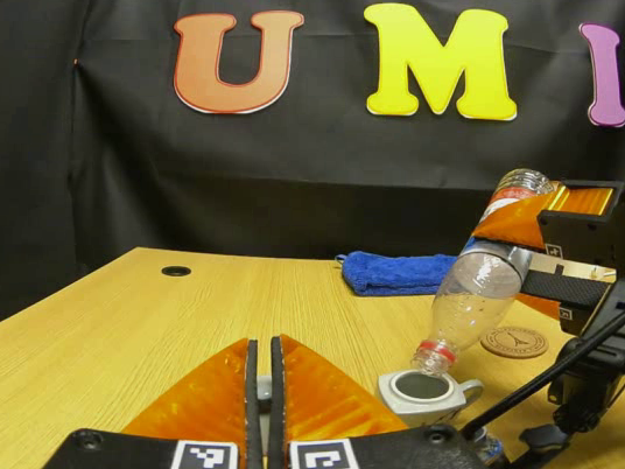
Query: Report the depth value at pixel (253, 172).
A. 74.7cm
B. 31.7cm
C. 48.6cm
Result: A. 74.7cm
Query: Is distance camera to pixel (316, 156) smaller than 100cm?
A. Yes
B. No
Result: A. Yes
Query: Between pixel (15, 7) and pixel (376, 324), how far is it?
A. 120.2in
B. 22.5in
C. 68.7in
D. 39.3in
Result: D. 39.3in
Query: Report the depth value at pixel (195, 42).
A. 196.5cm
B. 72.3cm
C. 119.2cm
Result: B. 72.3cm
